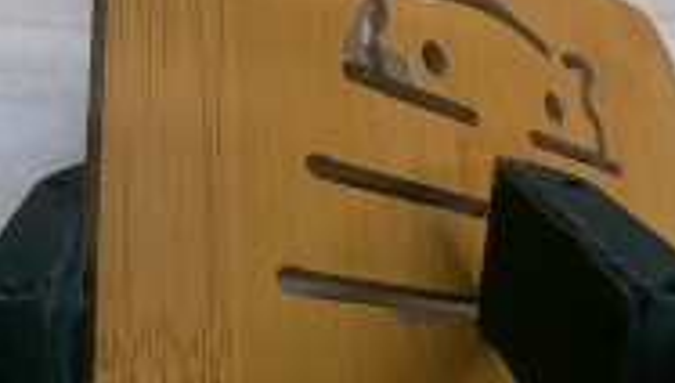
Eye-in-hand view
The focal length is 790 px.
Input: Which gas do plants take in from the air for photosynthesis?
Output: Plants take in carbon dioxide for photosynthesis.
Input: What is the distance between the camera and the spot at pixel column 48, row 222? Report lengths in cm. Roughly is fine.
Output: About 8 cm
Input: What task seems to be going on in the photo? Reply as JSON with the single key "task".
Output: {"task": "gripping a wooden board with cut-out slots"}
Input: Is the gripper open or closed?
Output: The gripper's dark jaws are apart, with the board between them.
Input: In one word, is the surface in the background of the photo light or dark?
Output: Light
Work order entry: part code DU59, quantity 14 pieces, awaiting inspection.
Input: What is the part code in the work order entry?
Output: The part code is DU59.
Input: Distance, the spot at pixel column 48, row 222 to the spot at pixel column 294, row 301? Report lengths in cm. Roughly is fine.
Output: About 3 cm
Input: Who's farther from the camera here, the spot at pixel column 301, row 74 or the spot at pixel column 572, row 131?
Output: The spot at pixel column 572, row 131
